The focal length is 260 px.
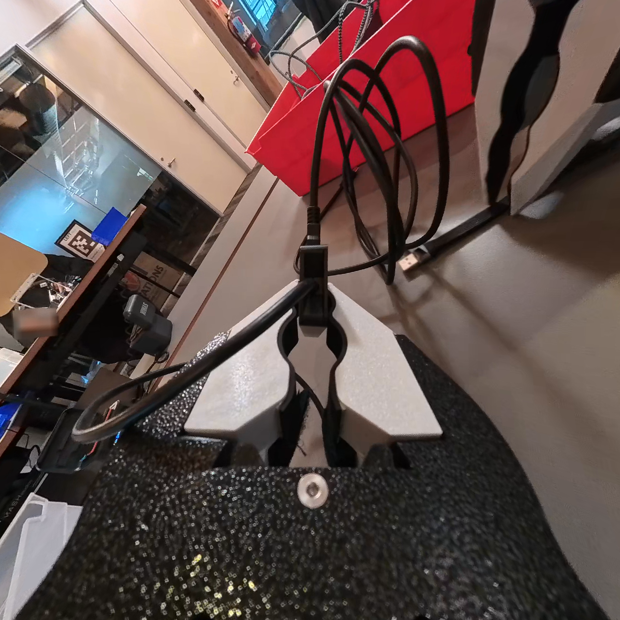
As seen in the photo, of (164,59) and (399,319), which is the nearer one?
(399,319)

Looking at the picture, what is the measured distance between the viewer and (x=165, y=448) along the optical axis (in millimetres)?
60

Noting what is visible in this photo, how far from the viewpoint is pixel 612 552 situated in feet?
0.29

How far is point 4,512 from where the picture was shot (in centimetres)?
149.0

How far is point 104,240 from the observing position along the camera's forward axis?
1626 millimetres

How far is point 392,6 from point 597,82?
38.8 centimetres

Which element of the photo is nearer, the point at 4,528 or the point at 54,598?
the point at 54,598

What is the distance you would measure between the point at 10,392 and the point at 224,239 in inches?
55.86

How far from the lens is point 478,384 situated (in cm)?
13.7

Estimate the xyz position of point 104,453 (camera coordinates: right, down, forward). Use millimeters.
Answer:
(-244, 171, 310)

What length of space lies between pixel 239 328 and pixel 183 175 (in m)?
4.41

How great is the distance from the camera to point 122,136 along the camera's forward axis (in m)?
3.20

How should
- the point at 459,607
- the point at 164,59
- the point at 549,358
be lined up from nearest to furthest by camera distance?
1. the point at 459,607
2. the point at 549,358
3. the point at 164,59

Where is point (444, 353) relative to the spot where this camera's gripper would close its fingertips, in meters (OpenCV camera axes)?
(0.080, 0.041, 0.003)

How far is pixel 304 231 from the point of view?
1.174 feet

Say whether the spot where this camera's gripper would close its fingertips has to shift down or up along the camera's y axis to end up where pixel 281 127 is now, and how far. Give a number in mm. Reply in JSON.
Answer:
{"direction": "up", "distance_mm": 207}

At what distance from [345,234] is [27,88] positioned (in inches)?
171.68

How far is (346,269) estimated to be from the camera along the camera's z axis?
219 mm

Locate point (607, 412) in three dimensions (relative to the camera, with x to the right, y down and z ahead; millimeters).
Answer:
(118, 41, 103)

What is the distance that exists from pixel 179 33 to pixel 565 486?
547.0cm

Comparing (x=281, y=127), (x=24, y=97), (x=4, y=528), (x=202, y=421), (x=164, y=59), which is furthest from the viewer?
(x=164, y=59)

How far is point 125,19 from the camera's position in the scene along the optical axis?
3.12 meters

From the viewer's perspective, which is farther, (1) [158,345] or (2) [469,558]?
(1) [158,345]

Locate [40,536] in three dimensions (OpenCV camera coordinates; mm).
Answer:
(-178, 150, 172)

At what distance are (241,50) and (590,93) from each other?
381.3 centimetres

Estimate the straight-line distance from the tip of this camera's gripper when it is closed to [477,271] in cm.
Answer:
10.9

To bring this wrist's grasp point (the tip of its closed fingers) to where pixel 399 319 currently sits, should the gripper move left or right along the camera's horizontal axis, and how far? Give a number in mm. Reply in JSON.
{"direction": "right", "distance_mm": 65}
